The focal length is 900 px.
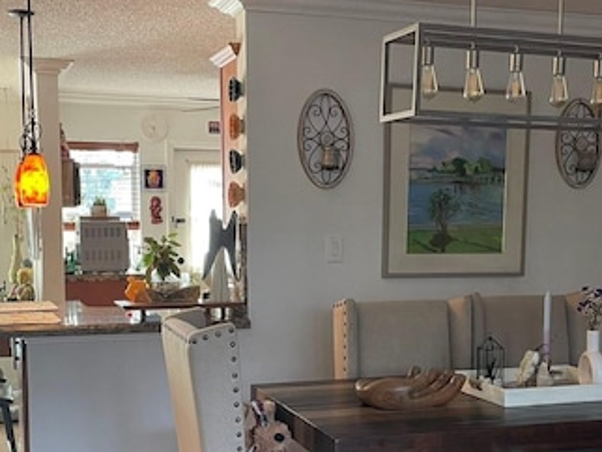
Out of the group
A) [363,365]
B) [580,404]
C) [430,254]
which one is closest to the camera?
[580,404]

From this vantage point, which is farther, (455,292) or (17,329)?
(455,292)

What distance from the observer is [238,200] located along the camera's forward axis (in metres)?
4.07

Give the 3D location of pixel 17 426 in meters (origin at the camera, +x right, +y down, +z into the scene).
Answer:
(-1.81, 1.29, 5.71)

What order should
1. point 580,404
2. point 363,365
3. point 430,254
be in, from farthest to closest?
point 430,254, point 363,365, point 580,404

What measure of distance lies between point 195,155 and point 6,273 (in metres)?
1.97

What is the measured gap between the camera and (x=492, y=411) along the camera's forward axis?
8.75 ft

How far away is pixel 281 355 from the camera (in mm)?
3975

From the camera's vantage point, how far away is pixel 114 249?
4.93m

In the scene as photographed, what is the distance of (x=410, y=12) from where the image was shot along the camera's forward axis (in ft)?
13.5

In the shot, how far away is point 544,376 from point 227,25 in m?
2.51

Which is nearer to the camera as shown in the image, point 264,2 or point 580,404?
point 580,404

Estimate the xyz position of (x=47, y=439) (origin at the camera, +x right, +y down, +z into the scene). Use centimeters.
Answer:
(-105, 89, 370)

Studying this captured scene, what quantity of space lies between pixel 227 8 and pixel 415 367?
1.78 metres

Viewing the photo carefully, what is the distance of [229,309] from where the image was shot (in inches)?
156

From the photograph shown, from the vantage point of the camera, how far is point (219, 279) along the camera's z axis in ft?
13.1

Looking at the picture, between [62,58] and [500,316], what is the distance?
10.4 feet

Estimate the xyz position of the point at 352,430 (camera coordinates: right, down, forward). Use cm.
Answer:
(14, 56, 243)

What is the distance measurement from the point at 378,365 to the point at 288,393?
0.62 metres

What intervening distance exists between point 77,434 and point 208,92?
4.08 metres

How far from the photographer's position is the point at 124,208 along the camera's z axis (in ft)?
25.5

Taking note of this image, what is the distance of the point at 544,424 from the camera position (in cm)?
249
